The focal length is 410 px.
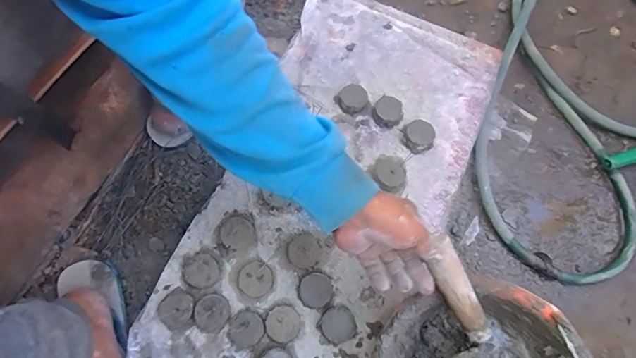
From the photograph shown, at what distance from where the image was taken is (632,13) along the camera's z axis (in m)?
0.789

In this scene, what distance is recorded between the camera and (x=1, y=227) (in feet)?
1.675

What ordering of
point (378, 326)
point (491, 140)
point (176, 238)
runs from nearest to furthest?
point (378, 326) < point (176, 238) < point (491, 140)

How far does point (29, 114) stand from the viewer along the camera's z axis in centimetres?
40.1

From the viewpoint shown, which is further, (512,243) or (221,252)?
(512,243)

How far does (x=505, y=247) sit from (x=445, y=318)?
0.198m

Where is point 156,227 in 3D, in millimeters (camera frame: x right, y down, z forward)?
(-249, 75, 633)

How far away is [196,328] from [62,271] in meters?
0.240

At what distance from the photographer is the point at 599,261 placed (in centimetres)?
63.2

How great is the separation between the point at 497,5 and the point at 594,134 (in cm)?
30.5

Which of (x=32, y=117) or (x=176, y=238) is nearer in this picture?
(x=32, y=117)

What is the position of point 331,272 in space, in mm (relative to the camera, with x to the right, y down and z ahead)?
(18, 126, 552)

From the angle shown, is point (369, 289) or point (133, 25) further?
point (369, 289)

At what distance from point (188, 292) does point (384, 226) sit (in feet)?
1.015

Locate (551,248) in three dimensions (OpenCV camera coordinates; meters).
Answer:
(0.366, 0.109, 0.643)

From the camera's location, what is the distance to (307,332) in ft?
1.722

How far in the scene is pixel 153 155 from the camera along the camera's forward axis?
0.670m

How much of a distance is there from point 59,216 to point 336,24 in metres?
0.520

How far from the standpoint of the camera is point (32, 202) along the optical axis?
54.0 cm

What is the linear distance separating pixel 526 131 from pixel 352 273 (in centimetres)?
40.8

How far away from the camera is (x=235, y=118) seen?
32.6cm

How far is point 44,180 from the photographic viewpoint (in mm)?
544

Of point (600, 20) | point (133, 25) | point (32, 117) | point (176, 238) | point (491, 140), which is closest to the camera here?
point (133, 25)
